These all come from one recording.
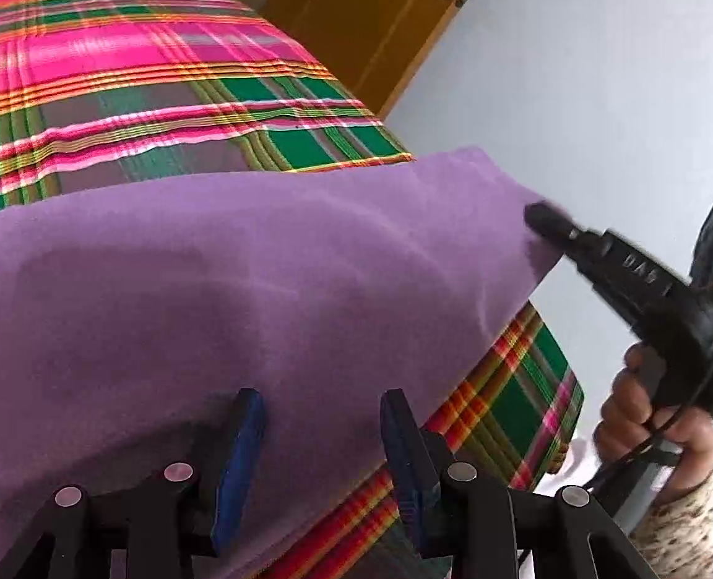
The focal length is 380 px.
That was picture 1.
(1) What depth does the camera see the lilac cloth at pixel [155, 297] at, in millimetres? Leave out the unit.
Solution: 115
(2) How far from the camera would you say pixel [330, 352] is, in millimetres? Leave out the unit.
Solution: 143
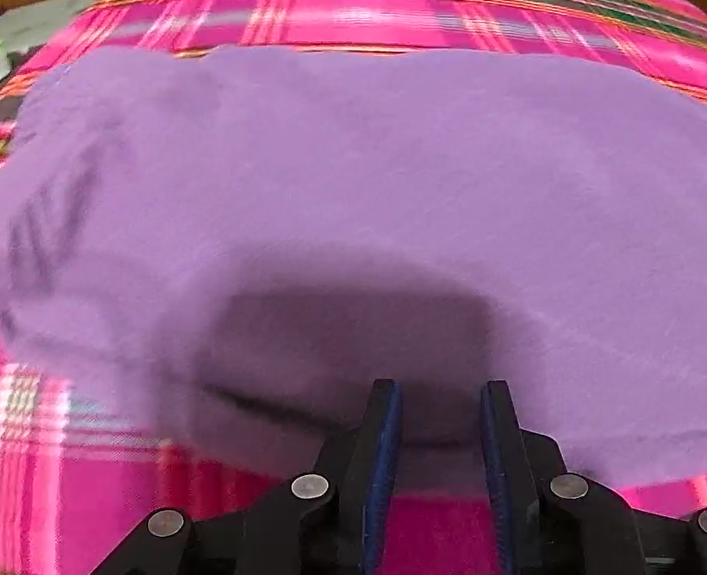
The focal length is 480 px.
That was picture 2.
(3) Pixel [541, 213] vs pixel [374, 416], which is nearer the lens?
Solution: pixel [374, 416]
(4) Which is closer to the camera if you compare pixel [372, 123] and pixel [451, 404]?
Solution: pixel [451, 404]
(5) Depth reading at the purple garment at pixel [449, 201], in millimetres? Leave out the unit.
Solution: 166
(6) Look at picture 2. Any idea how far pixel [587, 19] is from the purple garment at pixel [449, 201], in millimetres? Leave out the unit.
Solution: 343
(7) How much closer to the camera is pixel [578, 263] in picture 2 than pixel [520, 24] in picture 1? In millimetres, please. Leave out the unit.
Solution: 686
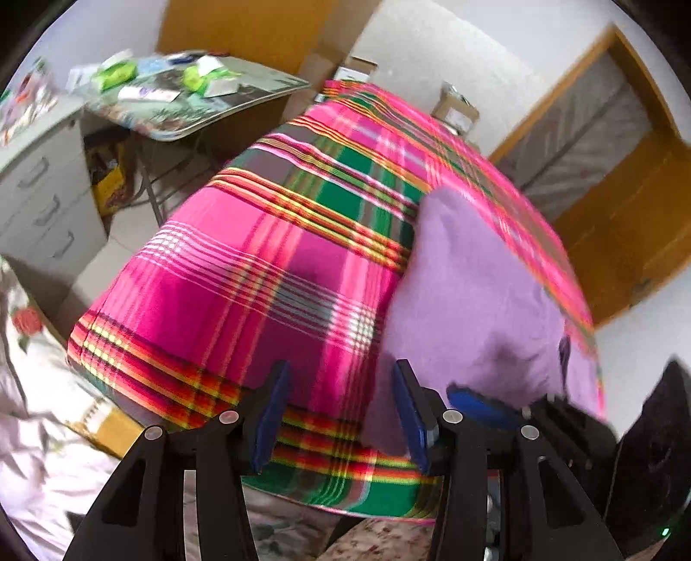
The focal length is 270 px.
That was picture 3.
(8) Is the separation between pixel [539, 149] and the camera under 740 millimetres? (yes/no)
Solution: no
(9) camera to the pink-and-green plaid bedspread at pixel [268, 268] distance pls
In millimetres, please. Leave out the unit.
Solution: 153
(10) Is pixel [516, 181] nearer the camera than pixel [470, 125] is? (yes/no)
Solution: no
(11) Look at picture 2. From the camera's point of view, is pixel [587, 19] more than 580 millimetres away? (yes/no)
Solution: no
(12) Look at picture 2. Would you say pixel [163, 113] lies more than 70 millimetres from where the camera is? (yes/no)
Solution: yes
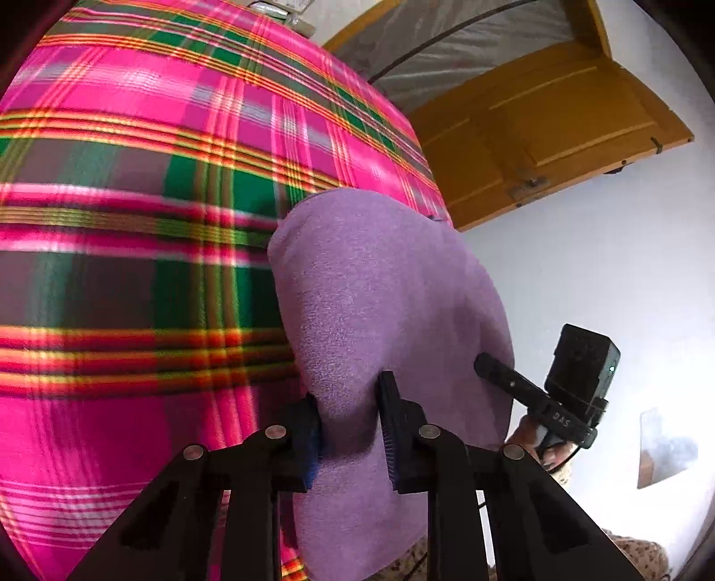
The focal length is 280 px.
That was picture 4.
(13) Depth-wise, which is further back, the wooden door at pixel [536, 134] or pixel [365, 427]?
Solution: wooden door at pixel [536, 134]
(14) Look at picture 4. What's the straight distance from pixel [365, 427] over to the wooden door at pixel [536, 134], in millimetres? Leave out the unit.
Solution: 1429
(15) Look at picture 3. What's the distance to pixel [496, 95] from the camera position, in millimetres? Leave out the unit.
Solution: 913
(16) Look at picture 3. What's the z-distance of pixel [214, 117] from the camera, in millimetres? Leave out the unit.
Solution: 399
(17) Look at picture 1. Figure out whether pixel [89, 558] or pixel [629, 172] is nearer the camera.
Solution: pixel [89, 558]
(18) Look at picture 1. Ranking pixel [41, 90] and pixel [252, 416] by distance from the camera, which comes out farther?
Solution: pixel [41, 90]
